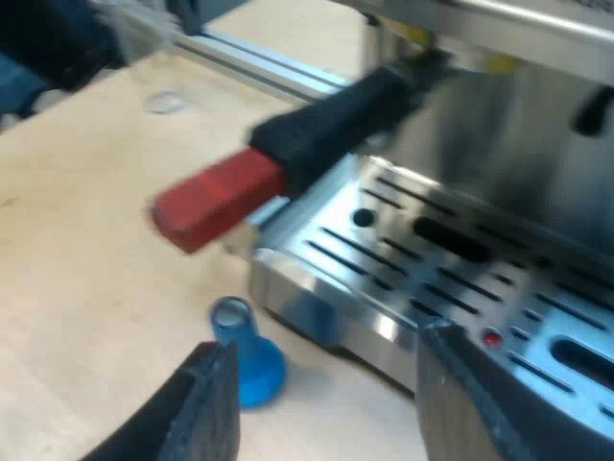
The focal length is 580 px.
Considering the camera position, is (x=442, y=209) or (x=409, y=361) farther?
(x=442, y=209)

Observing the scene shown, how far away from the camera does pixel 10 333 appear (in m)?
0.41

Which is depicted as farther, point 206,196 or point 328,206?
point 328,206

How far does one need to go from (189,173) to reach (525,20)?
38.0 cm

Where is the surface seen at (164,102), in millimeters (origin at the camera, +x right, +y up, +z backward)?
(-150, 138, -587)

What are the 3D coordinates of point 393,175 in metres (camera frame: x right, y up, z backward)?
(0.057, 0.048, -0.427)

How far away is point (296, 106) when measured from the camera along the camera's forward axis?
23.16 inches

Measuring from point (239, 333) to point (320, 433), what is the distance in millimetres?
81

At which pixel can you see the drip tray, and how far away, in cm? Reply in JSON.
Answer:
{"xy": [422, 259], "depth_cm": 36.9}

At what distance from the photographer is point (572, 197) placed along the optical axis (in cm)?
35.4

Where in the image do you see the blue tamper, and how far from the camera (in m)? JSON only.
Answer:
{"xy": [246, 355], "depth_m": 0.342}

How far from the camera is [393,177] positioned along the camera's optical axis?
42.5 centimetres

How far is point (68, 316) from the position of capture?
421mm

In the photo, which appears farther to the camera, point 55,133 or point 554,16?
point 55,133

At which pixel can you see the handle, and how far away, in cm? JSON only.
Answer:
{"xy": [337, 121], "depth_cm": 22.7}

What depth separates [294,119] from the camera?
0.23 meters

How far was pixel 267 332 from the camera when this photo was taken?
401 mm

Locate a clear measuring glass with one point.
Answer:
(144, 38)

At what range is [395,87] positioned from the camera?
0.794 ft

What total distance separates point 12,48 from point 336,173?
0.27 m

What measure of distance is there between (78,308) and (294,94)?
0.966ft
